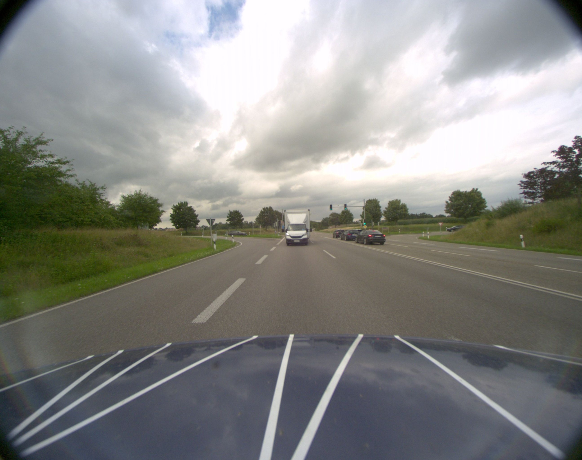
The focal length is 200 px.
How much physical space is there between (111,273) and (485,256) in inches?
767

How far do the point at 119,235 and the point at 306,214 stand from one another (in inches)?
644

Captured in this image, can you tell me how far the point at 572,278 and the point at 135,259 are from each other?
18.5 m

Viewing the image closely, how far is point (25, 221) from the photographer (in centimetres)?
1032

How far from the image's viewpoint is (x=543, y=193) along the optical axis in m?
33.1

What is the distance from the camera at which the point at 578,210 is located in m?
16.5

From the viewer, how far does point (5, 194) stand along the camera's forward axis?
946 cm

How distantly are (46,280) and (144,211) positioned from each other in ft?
86.8

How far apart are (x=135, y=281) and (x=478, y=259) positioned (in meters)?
15.3

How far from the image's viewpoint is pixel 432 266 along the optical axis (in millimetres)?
8540

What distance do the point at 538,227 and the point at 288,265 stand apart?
73.3 feet

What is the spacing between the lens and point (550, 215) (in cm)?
1939

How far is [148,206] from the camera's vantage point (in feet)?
97.7

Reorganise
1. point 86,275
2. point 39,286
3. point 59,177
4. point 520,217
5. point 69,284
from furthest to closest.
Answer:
point 520,217 > point 59,177 > point 86,275 > point 69,284 > point 39,286

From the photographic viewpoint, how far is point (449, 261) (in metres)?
10.0

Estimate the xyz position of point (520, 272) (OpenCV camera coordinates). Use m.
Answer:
(8.32, 1.45, 7.46)

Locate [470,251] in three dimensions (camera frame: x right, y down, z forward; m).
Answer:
(12.11, 1.32, 13.86)

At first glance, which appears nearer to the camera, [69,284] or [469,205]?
[69,284]

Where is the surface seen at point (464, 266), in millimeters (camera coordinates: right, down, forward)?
(7324, 1451, 8670)

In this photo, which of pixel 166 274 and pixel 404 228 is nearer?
pixel 166 274

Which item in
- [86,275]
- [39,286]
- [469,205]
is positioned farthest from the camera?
[469,205]

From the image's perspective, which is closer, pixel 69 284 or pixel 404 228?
pixel 69 284

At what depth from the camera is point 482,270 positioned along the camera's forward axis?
25.7 ft
